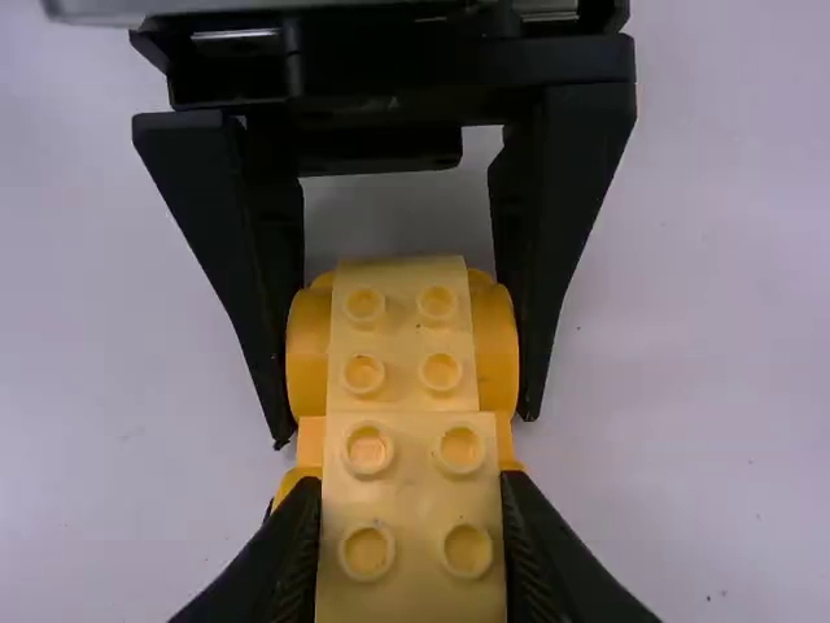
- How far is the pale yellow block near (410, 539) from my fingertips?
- 1.2 cm
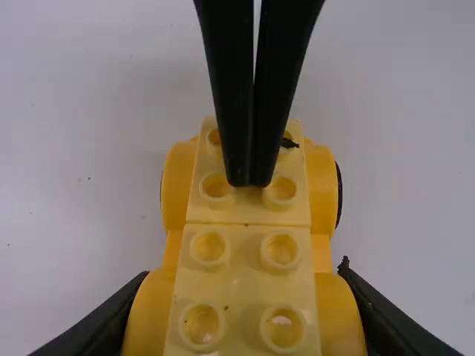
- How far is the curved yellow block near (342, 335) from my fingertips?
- 4.3 cm
